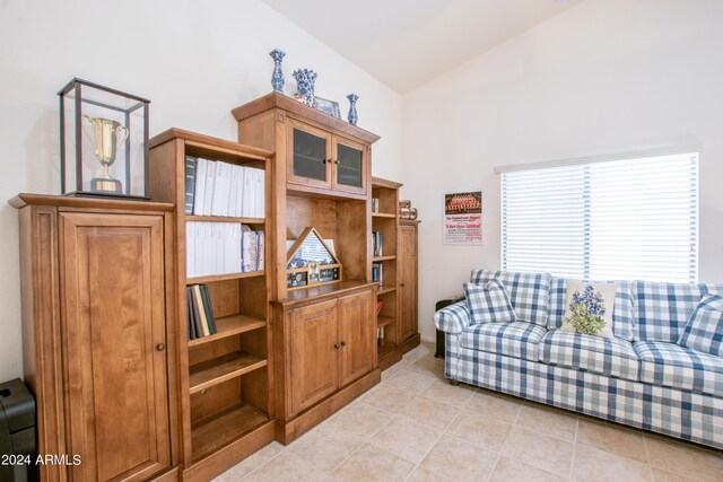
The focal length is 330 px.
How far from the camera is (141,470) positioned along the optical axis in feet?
5.07

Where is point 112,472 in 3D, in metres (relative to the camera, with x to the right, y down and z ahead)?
(-1.11, 1.03, 1.45)

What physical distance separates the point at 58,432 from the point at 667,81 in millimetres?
4633

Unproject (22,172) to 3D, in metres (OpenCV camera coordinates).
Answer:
(-1.54, -0.31, 1.48)

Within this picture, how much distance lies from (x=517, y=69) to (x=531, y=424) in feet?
11.0

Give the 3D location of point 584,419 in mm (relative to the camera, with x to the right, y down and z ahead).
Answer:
(1619, 1296, 2367)

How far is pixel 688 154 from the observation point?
2734 mm

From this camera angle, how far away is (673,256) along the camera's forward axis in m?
2.79

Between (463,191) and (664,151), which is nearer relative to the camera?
(664,151)

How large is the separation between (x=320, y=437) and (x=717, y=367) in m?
2.50

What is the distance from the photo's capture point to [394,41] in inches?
124

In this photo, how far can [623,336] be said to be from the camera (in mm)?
2600

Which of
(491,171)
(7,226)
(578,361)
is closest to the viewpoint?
(7,226)

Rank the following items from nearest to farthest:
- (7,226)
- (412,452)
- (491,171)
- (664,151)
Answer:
1. (7,226)
2. (412,452)
3. (664,151)
4. (491,171)

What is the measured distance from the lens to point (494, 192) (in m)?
3.62

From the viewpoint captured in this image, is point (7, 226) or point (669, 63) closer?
point (7, 226)

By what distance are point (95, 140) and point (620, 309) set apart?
3.69 meters

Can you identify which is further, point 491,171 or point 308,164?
point 491,171

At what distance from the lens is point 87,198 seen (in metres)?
1.34

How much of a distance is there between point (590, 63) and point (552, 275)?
6.79 feet

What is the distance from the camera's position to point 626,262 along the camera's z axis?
9.80ft

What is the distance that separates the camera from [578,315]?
106 inches

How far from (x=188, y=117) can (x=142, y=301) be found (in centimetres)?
117
